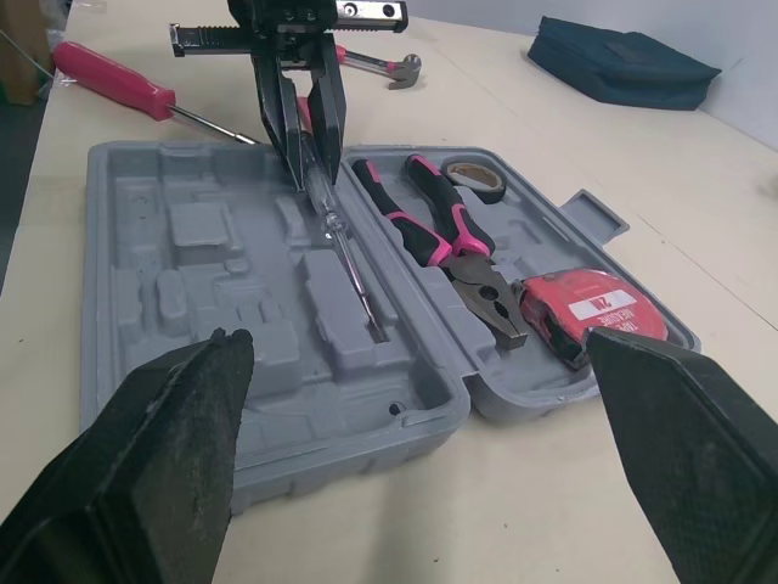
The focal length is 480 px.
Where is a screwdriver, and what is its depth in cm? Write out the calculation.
Pixel: (92, 69)
Endpoints: (148, 113), (161, 87)
Span in pixels = √((161 − 148)² + (113 − 87)²) = 29 px
True span ≈ 1.9 cm
Depth = focal length × true span ÷ span in pixels = 480 × 1.9 ÷ 29 = 31.4 cm
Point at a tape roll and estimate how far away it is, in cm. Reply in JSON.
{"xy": [471, 175], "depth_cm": 31.6}
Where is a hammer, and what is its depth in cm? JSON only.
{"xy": [406, 69], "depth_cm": 47.0}
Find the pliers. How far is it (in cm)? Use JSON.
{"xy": [460, 248], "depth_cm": 23.9}
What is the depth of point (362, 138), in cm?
35.0
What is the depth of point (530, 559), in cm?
14.8
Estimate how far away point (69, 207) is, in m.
0.218
